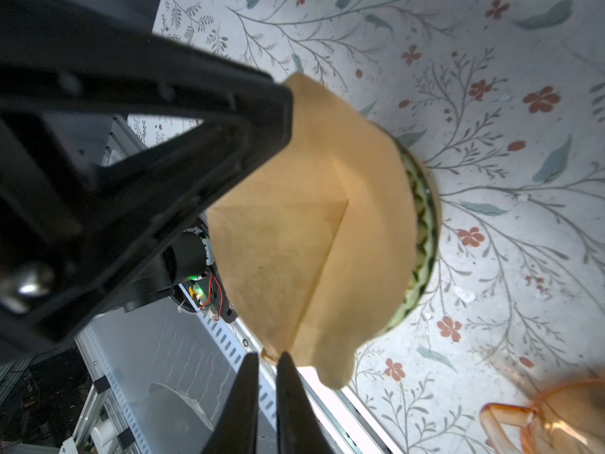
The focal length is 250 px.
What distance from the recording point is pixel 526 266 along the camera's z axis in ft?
0.686

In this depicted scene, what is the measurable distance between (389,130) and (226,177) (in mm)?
205

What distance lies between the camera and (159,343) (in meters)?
0.429

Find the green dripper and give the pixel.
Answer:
(424, 220)

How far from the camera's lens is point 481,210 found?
0.709ft

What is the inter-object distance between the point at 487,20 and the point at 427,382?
27.4 centimetres

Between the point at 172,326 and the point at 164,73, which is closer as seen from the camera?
the point at 164,73

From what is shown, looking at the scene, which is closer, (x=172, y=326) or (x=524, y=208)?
(x=524, y=208)

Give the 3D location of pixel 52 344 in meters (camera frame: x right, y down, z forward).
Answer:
(-0.059, 0.026, 0.053)

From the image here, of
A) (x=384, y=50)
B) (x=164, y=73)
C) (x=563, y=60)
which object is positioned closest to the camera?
(x=164, y=73)

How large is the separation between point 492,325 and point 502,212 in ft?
0.273

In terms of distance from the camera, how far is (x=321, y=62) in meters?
0.254

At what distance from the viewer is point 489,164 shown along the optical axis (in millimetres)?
210

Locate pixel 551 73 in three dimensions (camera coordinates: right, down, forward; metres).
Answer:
(0.163, -0.096, 0.192)

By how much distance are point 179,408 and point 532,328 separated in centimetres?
48.3

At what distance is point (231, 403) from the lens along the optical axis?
2.64 inches

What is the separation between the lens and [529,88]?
197 mm

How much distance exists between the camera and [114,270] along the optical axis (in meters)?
0.056
